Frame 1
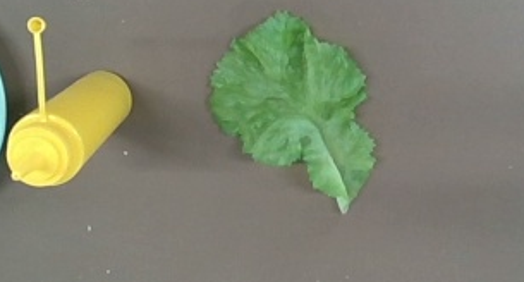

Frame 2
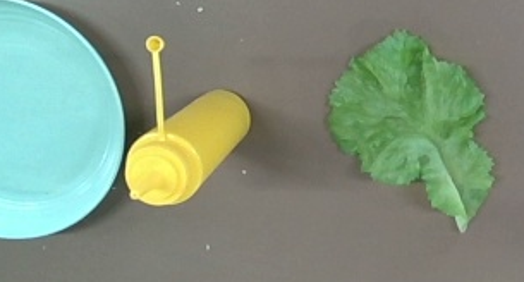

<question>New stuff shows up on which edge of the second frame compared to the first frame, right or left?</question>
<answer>left</answer>
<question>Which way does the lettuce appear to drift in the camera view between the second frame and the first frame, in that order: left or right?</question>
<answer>left</answer>
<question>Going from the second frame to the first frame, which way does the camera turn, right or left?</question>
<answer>right</answer>
